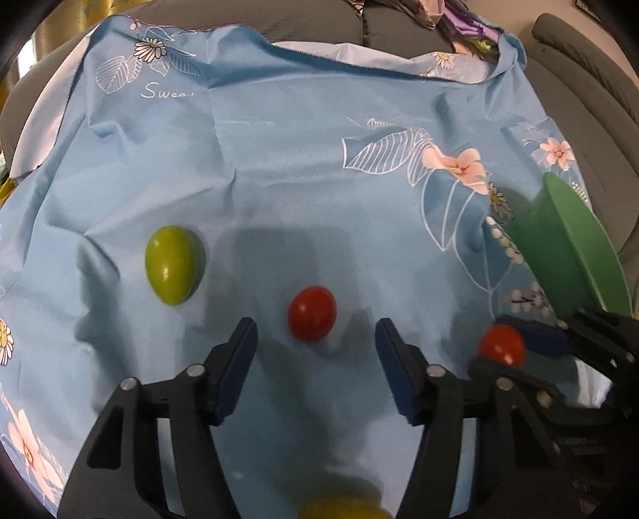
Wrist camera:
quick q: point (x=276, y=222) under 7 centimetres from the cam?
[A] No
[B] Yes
[A]
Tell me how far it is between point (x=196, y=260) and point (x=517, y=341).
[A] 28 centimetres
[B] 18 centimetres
[B]
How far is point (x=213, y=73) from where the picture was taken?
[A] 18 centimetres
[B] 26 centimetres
[B]
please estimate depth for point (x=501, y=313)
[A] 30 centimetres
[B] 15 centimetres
[B]
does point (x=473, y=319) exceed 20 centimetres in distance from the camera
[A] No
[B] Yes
[A]
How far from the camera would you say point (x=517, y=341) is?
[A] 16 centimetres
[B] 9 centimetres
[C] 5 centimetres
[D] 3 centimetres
[B]
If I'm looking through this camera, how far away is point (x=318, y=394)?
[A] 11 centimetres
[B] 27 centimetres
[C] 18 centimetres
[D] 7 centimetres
[A]
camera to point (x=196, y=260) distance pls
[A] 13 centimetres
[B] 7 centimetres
[A]
